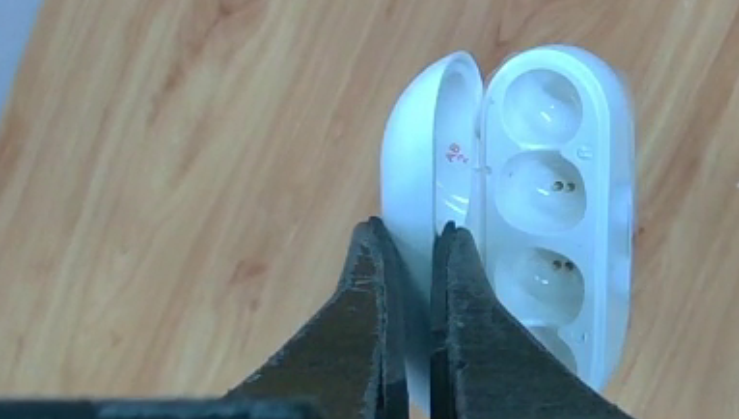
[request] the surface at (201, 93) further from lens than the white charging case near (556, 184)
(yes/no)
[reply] Yes
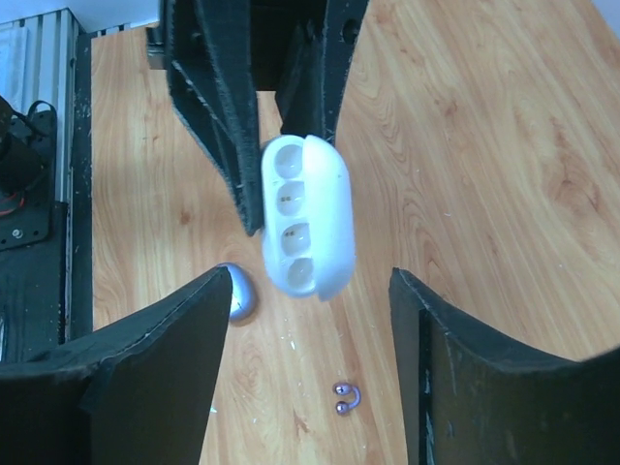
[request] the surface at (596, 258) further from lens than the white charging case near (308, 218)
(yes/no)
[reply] Yes
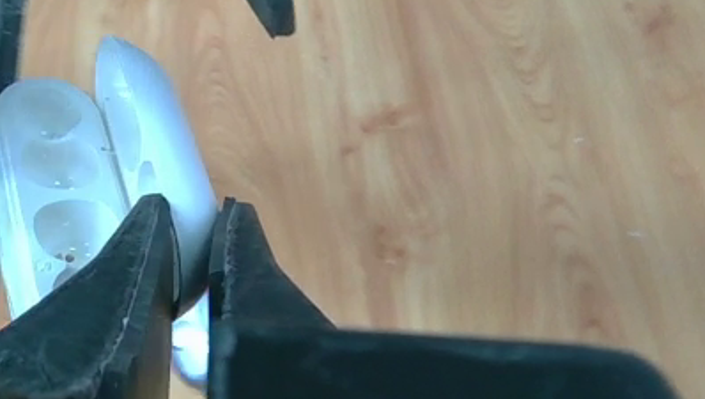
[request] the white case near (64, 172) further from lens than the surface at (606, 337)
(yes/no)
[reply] No
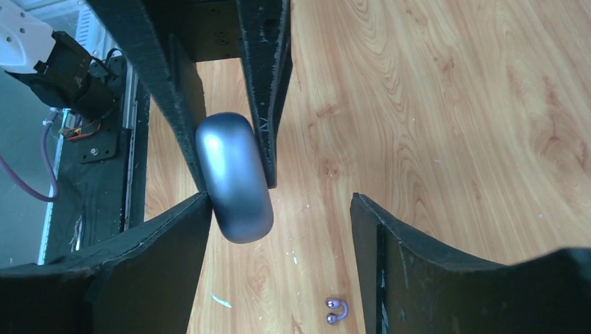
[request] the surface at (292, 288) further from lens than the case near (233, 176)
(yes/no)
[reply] Yes
